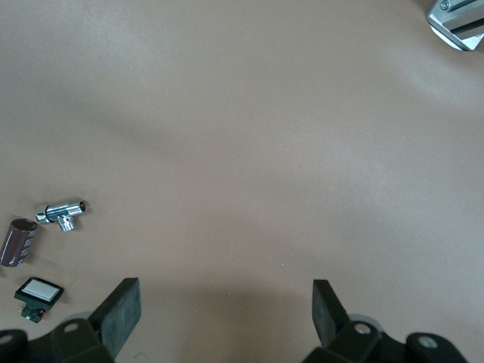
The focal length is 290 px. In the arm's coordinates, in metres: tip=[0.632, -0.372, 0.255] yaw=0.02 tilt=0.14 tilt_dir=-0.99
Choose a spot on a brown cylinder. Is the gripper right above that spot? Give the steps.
Brown cylinder: at (17, 242)
Going straight down, the gripper lands at: (223, 190)
Gap right in the picture ≈ -0.280 m
Gap up in the picture ≈ -0.058 m
Picture right, in the arm's axes = (cos(yaw), sin(yaw)) = (cos(0.02), sin(0.02)) = (1.000, 0.020)
Picture up, in the arm's axes = (-sin(yaw), cos(yaw)) = (-0.020, 1.000)
Move = gap right * picture right + gap up * picture up = -0.280 * (1.000, 0.020) + (-0.058) * (-0.020, 1.000) = (-0.279, -0.064) m
Goal = tip + move = (0.632, -0.372) + (-0.279, -0.064) = (0.353, -0.436) m
Length of the move = sqrt((-0.279)^2 + (-0.064)^2) = 0.286 m
Lined up (within 0.02 m)? 0.286 >= 0.02, so no
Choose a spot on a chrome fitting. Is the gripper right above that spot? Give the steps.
Chrome fitting: at (62, 215)
Going straight down, the gripper lands at: (223, 190)
Gap right in the picture ≈ -0.217 m
Gap up in the picture ≈ -0.023 m
Picture right, in the arm's axes = (cos(yaw), sin(yaw)) = (cos(0.02), sin(0.02)) = (1.000, 0.020)
Picture up, in the arm's axes = (-sin(yaw), cos(yaw)) = (-0.020, 1.000)
Move = gap right * picture right + gap up * picture up = -0.217 * (1.000, 0.020) + (-0.023) * (-0.020, 1.000) = (-0.217, -0.027) m
Goal = tip + move = (0.632, -0.372) + (-0.217, -0.027) = (0.415, -0.399) m
Length of the move = sqrt((-0.217)^2 + (-0.027)^2) = 0.219 m
Lined up (within 0.02 m)? 0.219 >= 0.02, so no
